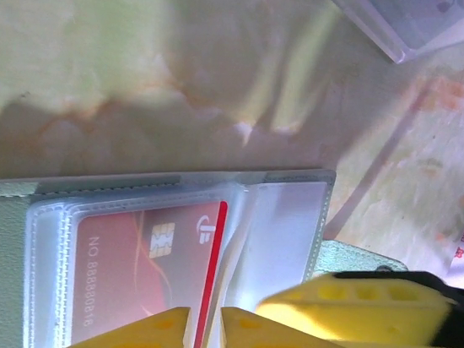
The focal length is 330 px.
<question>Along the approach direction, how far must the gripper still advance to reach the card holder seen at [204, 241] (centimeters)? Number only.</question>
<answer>2.4</answer>
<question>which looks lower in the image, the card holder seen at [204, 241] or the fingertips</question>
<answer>the fingertips</answer>
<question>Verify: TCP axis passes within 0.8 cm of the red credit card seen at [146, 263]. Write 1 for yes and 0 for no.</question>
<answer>0</answer>
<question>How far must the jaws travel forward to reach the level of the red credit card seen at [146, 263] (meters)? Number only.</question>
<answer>0.009</answer>
